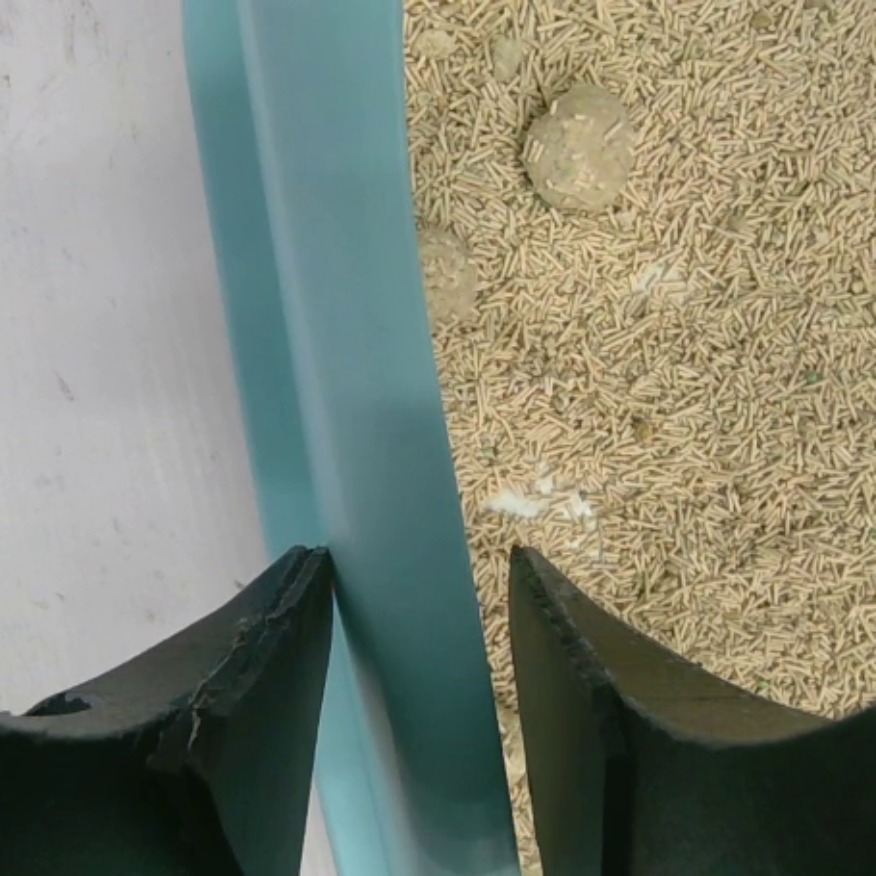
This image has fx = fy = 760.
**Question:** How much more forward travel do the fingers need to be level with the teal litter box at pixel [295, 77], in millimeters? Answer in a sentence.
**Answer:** To be level with the teal litter box at pixel [295, 77], the gripper must still advance 15 millimeters.

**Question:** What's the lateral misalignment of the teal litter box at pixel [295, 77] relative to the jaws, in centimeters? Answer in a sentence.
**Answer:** Seen from the wrist camera, the teal litter box at pixel [295, 77] is offset from the fingertips by 1.6 centimeters left.

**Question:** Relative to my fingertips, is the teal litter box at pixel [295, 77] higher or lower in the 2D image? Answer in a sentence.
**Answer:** In the 2D image, the teal litter box at pixel [295, 77] appears higher than the fingertips.

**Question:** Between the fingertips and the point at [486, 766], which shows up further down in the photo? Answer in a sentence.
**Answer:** In the photo, the point at [486, 766] appears further down.

